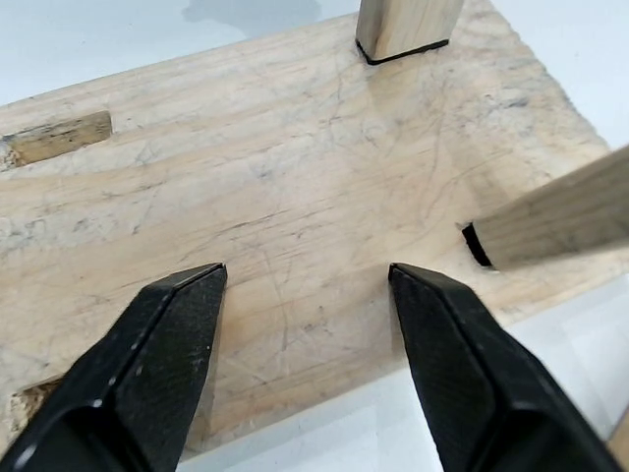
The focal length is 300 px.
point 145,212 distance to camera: 11 centimetres
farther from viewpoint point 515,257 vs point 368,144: Point 368,144
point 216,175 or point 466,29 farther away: Point 466,29
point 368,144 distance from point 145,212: 9 centimetres
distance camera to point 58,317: 10 centimetres
